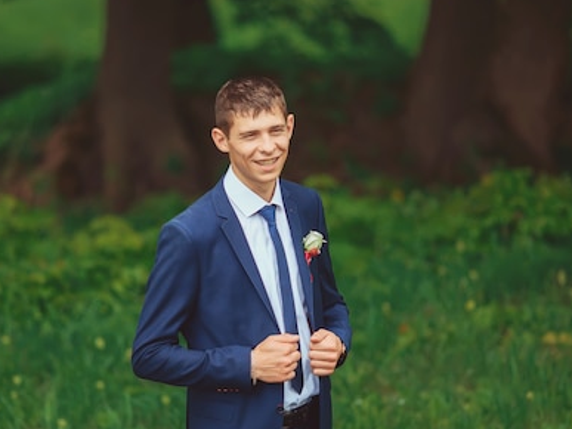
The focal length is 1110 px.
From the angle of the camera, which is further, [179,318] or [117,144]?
[117,144]

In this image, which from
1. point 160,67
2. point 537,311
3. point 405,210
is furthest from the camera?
point 160,67

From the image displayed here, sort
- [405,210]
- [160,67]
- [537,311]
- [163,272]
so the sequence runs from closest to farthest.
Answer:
[163,272] → [537,311] → [405,210] → [160,67]

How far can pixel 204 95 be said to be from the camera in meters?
11.6

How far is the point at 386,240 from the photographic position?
8800 millimetres

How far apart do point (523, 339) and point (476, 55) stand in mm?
4993

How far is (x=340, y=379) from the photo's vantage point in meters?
6.50

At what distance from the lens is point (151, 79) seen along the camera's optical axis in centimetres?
1097

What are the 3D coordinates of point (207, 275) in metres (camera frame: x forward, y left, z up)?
(3.36, 0.24, -0.19)

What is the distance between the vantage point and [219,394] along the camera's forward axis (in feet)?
11.2

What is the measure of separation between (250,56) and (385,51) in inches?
59.3

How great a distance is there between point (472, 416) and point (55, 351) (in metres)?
2.62

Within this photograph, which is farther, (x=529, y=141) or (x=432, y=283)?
(x=529, y=141)

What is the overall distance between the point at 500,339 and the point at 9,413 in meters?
3.04

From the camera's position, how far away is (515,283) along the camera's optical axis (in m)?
7.73

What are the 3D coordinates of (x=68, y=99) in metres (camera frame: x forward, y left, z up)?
(11.62, 2.28, 1.21)

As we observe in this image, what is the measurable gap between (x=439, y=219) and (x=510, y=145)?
230cm

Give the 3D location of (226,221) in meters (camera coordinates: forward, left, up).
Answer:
(3.37, 0.18, -0.02)

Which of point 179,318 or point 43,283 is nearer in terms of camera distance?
point 179,318

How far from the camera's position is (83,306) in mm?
7574

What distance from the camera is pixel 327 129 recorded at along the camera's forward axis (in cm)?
1140

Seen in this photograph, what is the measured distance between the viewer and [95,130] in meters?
11.3

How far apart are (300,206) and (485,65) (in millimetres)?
7928
